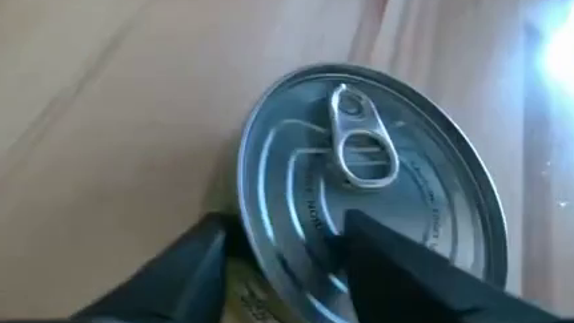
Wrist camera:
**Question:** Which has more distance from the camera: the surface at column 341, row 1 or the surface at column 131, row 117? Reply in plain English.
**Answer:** The surface at column 341, row 1 is more distant.

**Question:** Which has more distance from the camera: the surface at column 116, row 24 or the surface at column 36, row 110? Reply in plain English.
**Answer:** The surface at column 116, row 24 is more distant.

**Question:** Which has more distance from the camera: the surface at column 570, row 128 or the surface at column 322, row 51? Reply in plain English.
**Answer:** The surface at column 570, row 128 is more distant.

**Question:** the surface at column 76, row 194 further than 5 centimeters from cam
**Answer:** yes

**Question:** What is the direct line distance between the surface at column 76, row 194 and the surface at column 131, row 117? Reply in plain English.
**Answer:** Best guess: 2.9 centimeters.

